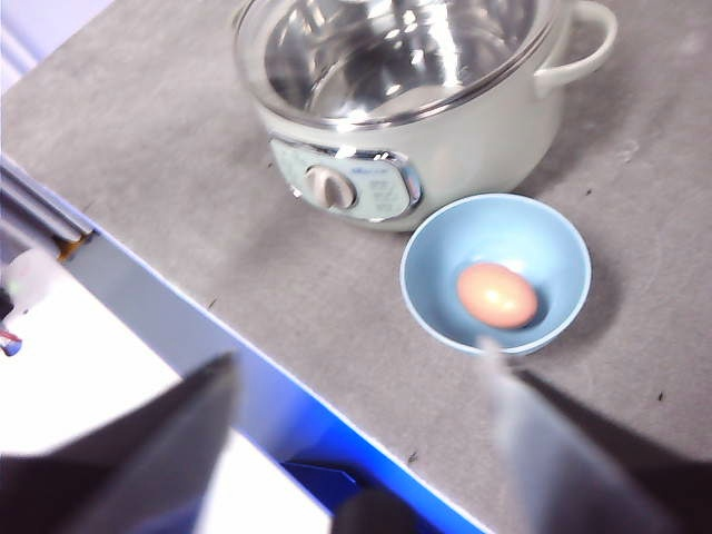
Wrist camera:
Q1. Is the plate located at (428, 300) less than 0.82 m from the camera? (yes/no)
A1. yes

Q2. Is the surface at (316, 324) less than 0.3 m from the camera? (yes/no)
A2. no

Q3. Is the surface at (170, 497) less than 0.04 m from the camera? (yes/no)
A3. no

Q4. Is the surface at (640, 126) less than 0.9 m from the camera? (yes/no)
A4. yes

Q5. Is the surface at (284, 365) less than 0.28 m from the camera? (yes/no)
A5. no

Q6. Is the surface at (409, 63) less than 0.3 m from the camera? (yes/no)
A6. no

